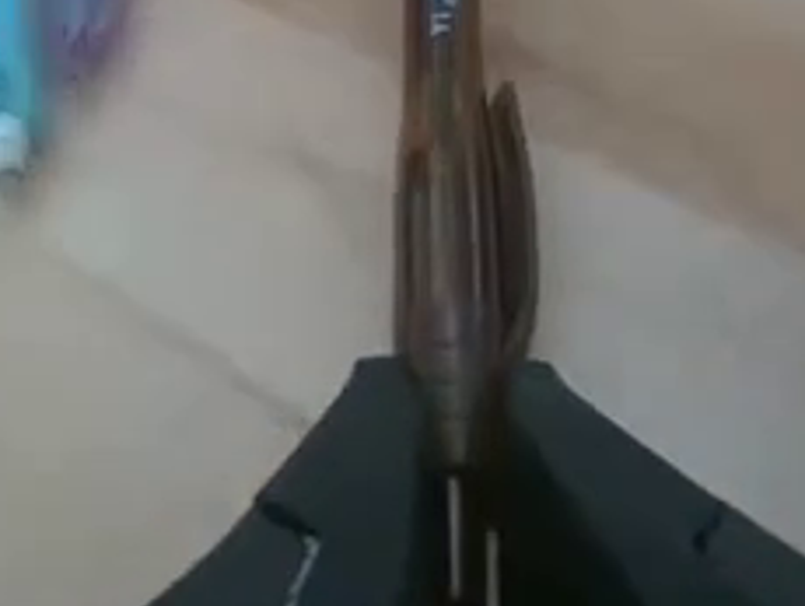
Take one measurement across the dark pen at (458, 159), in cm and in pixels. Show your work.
Real span ~ 1.4 cm
Edge pixels: (397, 159), (526, 159)
Span in pixels = 526 - 397 = 129 px
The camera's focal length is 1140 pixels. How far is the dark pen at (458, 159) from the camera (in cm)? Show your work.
Depth = focal length * real span / span in pixels = 1140 * 1.4 / 129 = 12.4 cm
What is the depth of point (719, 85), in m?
0.131
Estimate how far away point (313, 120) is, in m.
0.135
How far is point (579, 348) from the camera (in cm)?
11.5
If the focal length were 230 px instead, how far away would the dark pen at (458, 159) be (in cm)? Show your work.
Depth = focal length * real span / span in pixels = 230 * 1.4 / 129 = 2.5 cm
